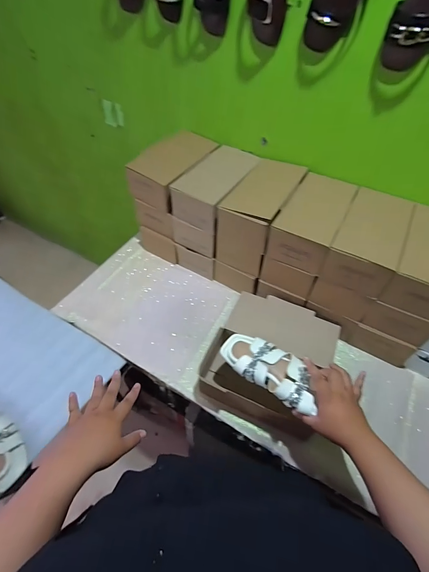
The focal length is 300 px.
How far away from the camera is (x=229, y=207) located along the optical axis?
2.448 ft

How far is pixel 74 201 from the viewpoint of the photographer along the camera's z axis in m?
2.151

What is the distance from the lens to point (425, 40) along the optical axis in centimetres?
53.6

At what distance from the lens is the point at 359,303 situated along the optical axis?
0.740 metres

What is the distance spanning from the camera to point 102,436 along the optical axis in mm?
463

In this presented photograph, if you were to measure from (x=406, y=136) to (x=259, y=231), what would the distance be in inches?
15.68

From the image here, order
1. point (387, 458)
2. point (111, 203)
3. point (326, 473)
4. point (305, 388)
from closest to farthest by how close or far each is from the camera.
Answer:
point (387, 458)
point (305, 388)
point (326, 473)
point (111, 203)

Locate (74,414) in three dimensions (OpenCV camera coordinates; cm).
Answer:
(-23.4, 21.4, 50.2)

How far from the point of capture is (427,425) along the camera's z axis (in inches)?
28.80

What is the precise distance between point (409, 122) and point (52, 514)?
0.966m

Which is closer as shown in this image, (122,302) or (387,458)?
(387,458)

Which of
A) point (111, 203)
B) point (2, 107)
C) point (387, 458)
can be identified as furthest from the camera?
point (111, 203)

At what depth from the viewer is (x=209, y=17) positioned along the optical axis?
28.55 inches

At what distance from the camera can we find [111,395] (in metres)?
0.544

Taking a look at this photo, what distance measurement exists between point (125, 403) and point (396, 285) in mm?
594

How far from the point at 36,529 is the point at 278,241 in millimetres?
652

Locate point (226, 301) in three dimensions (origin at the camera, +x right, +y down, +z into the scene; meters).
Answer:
(0.038, 0.046, 0.925)

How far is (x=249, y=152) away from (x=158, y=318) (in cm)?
56.9

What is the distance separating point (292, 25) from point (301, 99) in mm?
146

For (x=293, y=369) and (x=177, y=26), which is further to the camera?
(x=177, y=26)

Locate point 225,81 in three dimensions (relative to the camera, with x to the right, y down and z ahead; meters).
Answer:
(0.031, -0.554, 0.817)

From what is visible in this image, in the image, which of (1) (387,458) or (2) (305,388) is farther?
(2) (305,388)

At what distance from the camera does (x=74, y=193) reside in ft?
6.877
